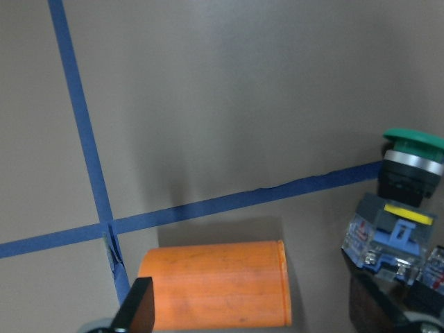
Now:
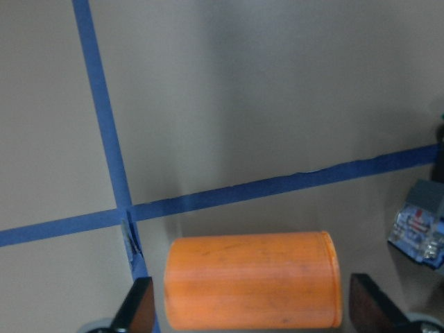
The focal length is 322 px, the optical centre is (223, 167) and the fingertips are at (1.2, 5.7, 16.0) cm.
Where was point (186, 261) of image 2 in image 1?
[156, 268]
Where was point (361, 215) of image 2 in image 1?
[317, 225]
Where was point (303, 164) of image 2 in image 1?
[264, 180]
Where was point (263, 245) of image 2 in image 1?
[224, 253]
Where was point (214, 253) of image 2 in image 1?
[181, 261]
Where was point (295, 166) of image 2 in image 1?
[257, 182]
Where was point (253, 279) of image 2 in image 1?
[213, 283]
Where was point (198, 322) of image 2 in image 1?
[165, 323]
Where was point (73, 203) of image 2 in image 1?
[61, 219]
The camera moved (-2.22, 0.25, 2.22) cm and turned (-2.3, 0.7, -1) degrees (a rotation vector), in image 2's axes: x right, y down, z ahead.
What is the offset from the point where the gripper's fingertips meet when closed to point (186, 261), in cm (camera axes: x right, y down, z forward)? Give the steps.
Same point in image 1: (156, 268)
Lens distortion: small
With the camera's turn undone = (156, 268) rotated by (2.3, -0.7, 1) degrees = (151, 253)
Shift in x = 151 - 186 = -35 px
Pixels from centre = 151 - 223 = -72 px
Depth = (focal length × move right - pixels from centre × move ahead) / shift = (322 × (-2.22) - (-72) × 2.22) / (-35) = (-714.84 - (-159.84)) / (-35) = -555 / (-35) = 15.9 cm
Right of the camera = (x - centre x) × depth / focal length = (186 - 223) × 15.9 / 322 = -1.8 cm
Down from the camera = (y - centre y) × depth / focal length = (261 - 167) × 15.9 / 322 = 4.6 cm
From the fingertips = (right, down, depth) - fingertips = (-1.8, 4.6, 15.9) - (1.2, 5.7, 16.0) = (-3.0, -1.1, -0.1) cm
If I closed now, would that point be between the fingertips? maybe
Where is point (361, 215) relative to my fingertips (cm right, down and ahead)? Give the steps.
Same point in image 1: (317, 225)
Lens distortion: small
With the camera's turn undone = (317, 225) rotated by (2.3, -0.7, 1) degrees = (311, 213)
Shift in x = 311 - 361 = -50 px
Pixels from centre = 311 - 223 = 88 px
Depth = (focal length × move right - pixels from centre × move ahead) / shift = (322 × (-2.22) - 88 × 2.22) / (-50) = (-714.84 - 195.36) / (-50) = -910.2 / (-50) = 18.2 cm
Right of the camera = (x - centre x) × depth / focal length = (361 - 223) × 18.2 / 322 = 7.8 cm
Down from the camera = (y - centre y) × depth / focal length = (215 - 167) × 18.2 / 322 = 2.7 cm
From the fingertips = (right, down, depth) - fingertips = (7.8, 2.7, 18.2) - (1.2, 5.7, 16.0) = (6.6, -3.0, 2.2) cm
If I closed now, would that point be between the fingertips? no
